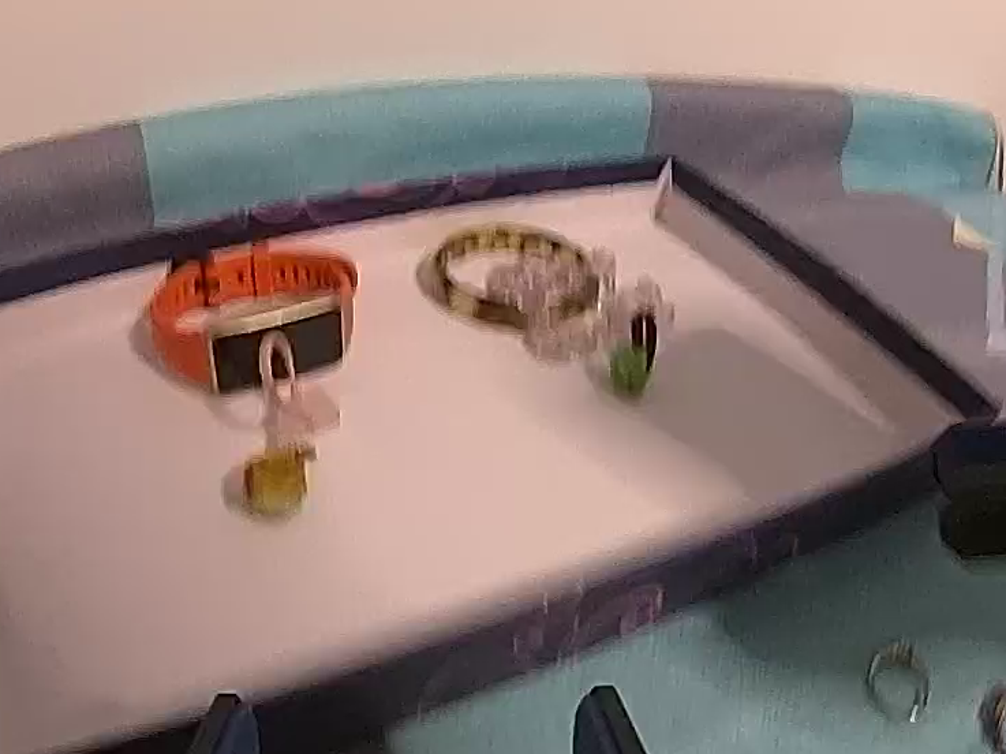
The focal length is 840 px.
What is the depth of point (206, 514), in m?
0.21
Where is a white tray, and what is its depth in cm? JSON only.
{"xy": [485, 477], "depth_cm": 22.9}
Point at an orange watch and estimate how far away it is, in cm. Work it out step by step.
Position in the image: (242, 280)
Edges: (153, 342), (355, 287)
Span in the image = sqrt((355 - 153)^2 + (342 - 287)^2) = 209 px
Real span ≈ 6.5 cm
Depth = focal length * real span / span in the image = 840 * 6.5 / 209 = 26.1 cm
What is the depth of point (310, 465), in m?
0.23
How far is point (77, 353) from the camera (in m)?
0.26
